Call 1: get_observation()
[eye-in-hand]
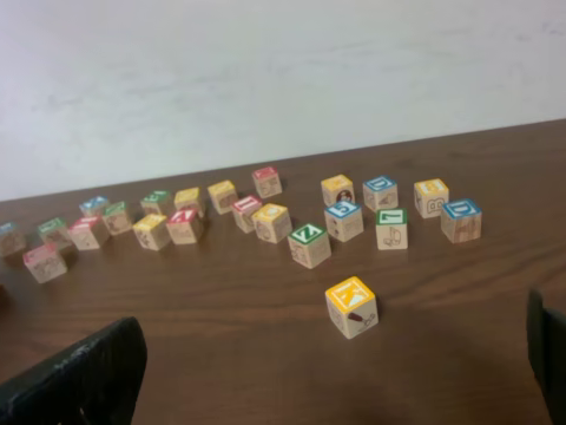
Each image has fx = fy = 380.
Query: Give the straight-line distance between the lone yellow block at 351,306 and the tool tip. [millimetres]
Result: 200
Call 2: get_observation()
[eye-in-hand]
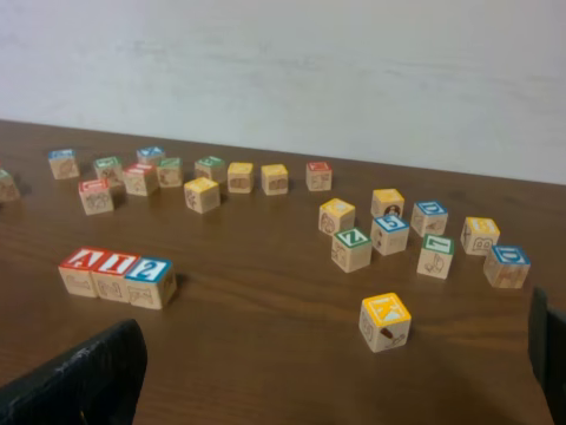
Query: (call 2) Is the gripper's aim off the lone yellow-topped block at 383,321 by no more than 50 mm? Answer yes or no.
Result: No.
